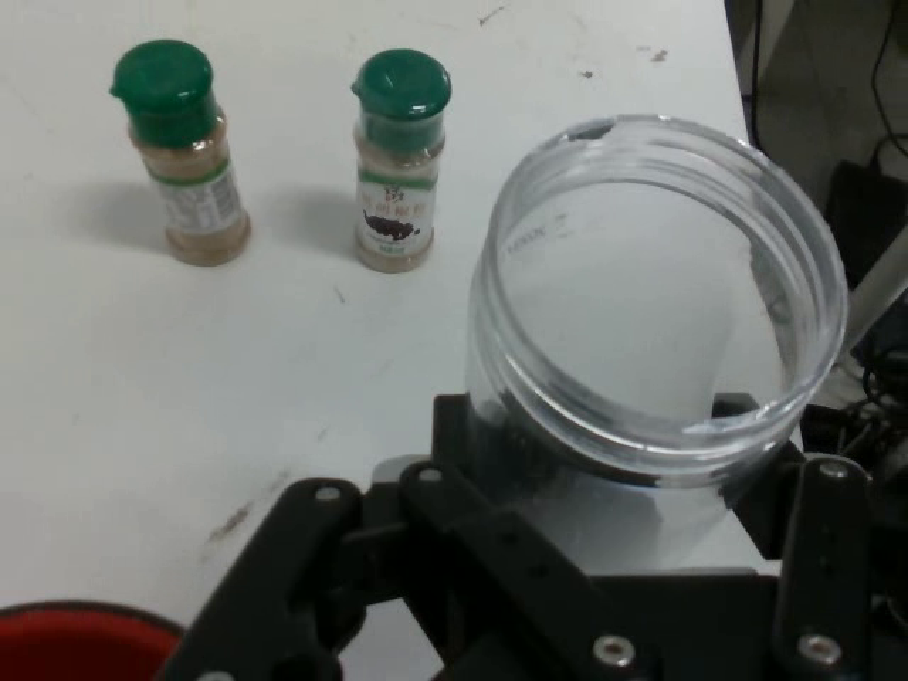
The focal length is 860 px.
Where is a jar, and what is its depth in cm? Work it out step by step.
Location: (402, 85)
Edges: (358, 161), (439, 161)
Size in the image = 439 - 358 = 81 px
Actual size ~ 3.3 cm
Distance from the camera = focal length * actual size / size in the image = 860 * 3.3 / 81 = 35.0 cm
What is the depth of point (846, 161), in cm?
118.7
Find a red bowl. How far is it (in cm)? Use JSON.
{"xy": [51, 641], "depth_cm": 26.5}
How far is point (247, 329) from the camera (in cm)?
38.7
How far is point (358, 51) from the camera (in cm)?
48.2
